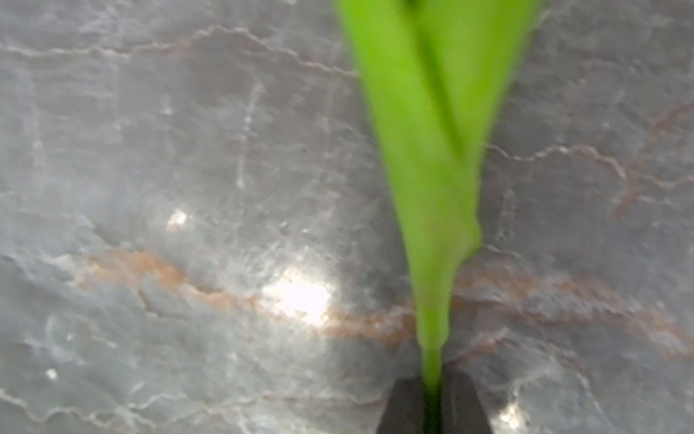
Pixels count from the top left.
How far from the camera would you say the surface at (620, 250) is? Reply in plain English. The surface at (620, 250) is at a depth of 8.2 centimetres.
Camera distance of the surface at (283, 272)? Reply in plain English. The surface at (283, 272) appears at a camera distance of 10.0 centimetres.
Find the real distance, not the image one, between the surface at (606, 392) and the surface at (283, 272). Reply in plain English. The surface at (606, 392) and the surface at (283, 272) sit about 7.7 centimetres from each other.
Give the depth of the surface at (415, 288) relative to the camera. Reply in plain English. In camera coordinates, the surface at (415, 288) has a depth of 9.4 centimetres.
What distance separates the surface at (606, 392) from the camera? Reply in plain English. The camera sees the surface at (606, 392) at a depth of 9.2 centimetres.
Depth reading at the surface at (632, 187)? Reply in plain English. The surface at (632, 187) appears at a camera distance of 7.8 centimetres.
